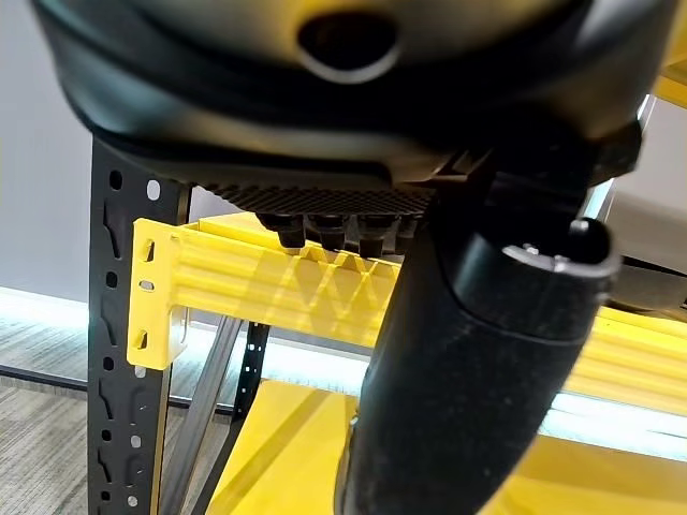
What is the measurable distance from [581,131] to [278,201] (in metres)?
0.06

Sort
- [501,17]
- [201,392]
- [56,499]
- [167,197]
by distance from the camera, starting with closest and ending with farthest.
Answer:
1. [501,17]
2. [167,197]
3. [201,392]
4. [56,499]

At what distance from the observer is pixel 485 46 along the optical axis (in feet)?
0.16

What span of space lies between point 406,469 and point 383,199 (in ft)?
0.21

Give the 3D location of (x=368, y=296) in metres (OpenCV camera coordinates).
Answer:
(0.007, 0.017, 0.213)

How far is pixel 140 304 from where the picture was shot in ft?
0.70

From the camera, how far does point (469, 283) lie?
0.210 ft

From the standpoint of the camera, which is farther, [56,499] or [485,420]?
[56,499]

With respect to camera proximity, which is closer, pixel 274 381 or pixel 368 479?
pixel 368 479

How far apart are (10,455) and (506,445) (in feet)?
3.06

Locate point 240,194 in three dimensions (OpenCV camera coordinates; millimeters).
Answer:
(-27, -18, 76)

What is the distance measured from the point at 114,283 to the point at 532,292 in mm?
251

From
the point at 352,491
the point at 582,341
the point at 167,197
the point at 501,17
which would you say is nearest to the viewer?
the point at 501,17

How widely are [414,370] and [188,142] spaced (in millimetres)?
65

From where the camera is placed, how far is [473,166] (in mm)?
64

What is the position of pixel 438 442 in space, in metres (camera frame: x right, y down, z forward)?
(0.018, 0.039, 0.074)

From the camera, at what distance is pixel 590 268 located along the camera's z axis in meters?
0.06

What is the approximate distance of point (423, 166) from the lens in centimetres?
6.3

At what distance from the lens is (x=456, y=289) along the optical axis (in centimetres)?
6.6

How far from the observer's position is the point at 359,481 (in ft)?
0.28

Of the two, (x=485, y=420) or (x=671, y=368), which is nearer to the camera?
(x=485, y=420)

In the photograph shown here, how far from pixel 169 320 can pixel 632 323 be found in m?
0.34

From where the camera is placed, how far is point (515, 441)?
0.07m
